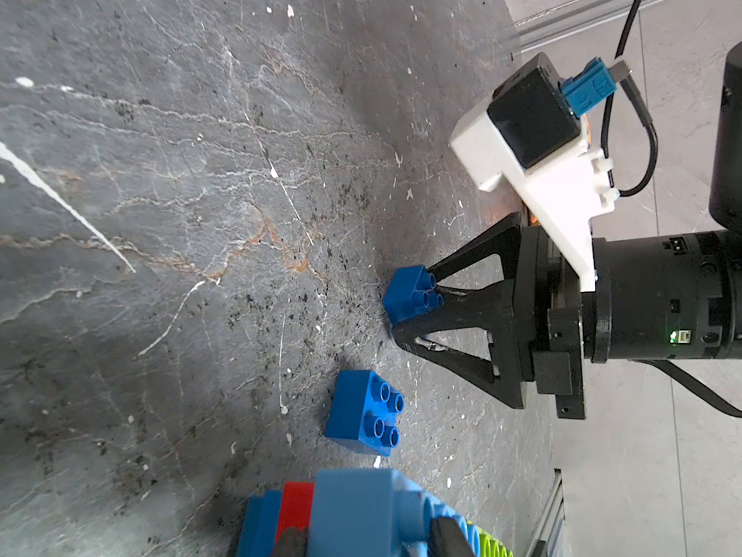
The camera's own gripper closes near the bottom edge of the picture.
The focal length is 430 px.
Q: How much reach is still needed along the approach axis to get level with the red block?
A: ~2.8 centimeters
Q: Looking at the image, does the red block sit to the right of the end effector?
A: no
